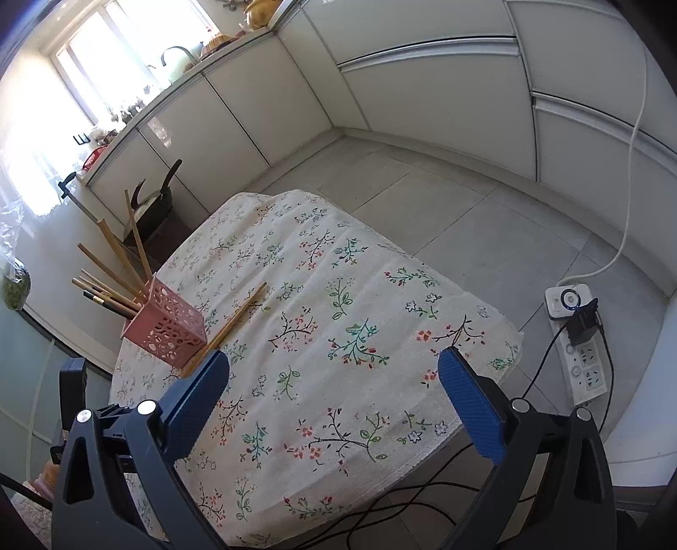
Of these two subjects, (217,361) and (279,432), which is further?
(279,432)

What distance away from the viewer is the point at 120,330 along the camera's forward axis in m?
0.688

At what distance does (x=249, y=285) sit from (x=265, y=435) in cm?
19.9

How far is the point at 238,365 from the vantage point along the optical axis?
0.851 ft

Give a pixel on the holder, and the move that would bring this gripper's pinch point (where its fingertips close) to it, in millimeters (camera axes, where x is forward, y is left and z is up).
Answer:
(169, 326), offset (145, 205, -21)

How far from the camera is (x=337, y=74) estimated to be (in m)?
0.787

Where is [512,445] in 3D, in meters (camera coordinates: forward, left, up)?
(0.047, -0.047, -0.044)

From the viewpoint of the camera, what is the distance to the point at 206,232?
0.547 m

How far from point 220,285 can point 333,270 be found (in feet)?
0.674

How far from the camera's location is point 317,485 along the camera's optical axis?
5.81 inches

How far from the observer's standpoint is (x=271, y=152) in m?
1.200

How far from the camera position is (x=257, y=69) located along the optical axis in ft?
2.948

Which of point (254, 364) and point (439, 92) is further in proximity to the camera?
point (439, 92)

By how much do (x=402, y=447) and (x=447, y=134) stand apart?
29.03 inches

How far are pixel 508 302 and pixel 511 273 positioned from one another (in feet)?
0.221

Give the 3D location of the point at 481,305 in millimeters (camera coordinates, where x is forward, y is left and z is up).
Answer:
(195, -124, -22)

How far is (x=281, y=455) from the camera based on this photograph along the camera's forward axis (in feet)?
0.575

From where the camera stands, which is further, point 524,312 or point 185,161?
point 185,161
